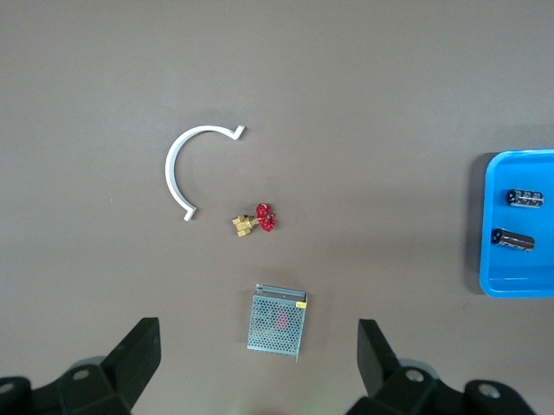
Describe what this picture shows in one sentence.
Seen from above, a grey surface holds a white curved piece, a brass fitting with a red handle, a metal box with many holes and a blue tray with two dark cylinders in it, while black gripper fingers show at the bottom.
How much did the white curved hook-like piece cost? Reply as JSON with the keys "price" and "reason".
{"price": null, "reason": "The photo doesn't show what the piece cost."}
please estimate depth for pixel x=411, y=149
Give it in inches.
About 23.5 inches.
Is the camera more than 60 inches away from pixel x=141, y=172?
No.
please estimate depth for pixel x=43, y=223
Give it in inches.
About 25.6 inches.
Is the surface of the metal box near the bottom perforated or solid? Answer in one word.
Perforated
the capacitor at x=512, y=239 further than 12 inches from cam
Yes.
